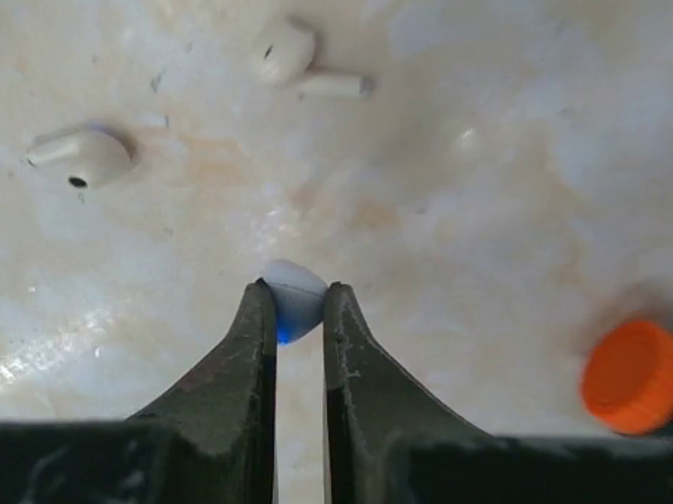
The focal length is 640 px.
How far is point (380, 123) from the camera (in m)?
0.175
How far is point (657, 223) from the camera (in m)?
0.179
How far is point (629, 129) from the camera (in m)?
0.169
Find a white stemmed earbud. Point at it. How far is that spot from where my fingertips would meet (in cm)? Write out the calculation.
Where the fingertips would meet: at (307, 297), depth ~ 14.9 cm
White stemmed earbud: at (283, 52), depth ~ 15.9 cm
Ahead = object depth - fingertip depth = 15.9 - 14.9 = 1.0 cm
Right of the fingertips ~ -0.6 cm
Down from the fingertips ~ -6.0 cm
Straight-line distance = sqrt(ahead**2 + right**2 + down**2) = sqrt(1.0**2 + (-0.6)**2 + (-6.0)**2) = 6.1 cm
